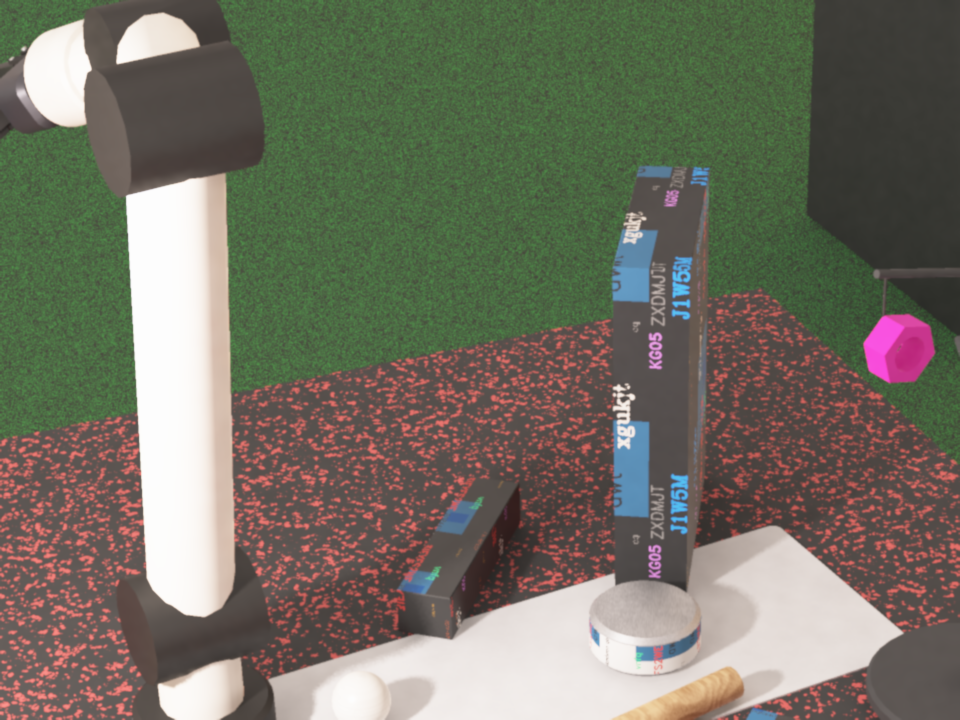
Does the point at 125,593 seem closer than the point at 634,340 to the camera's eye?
Yes

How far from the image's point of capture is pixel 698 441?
1826mm

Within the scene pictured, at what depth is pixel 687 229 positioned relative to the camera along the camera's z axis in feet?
5.57

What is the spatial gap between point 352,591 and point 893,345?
56.0 cm

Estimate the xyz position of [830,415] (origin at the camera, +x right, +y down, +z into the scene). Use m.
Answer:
(0.317, 0.050, 2.023)

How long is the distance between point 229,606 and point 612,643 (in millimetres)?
300

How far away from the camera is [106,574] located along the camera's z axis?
6.008ft

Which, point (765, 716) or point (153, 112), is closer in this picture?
point (153, 112)

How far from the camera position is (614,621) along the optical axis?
168.3 cm

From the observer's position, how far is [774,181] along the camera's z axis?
3994 millimetres

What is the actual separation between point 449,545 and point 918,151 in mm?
1867

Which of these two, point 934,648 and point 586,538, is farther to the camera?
point 586,538

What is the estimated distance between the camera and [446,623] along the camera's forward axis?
5.652 feet

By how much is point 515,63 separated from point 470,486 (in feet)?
9.21

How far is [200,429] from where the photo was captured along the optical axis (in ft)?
4.75

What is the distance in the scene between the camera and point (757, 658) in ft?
5.56

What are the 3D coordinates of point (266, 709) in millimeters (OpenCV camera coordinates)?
(-153, 251, 1604)
